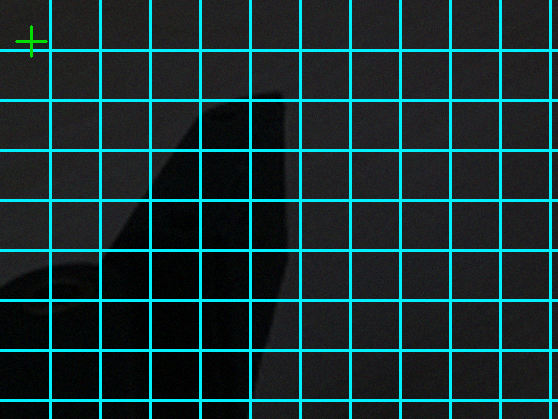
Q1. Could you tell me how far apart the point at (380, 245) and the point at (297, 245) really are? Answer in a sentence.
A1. The distance is about 15 mm.

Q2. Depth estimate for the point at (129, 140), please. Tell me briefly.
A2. Maybe 162 mm.

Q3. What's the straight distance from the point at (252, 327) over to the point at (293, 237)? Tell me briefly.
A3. roughly 61 mm

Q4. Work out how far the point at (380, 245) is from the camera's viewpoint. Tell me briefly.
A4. Depth: 147 mm.

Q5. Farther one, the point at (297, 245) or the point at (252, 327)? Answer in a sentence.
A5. The point at (297, 245) is the more distant one.

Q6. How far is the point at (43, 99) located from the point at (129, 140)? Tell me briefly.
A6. ~21 mm

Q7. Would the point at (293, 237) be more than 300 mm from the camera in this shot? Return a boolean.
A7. false

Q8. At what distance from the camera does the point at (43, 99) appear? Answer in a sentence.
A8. Its depth is about 168 mm.

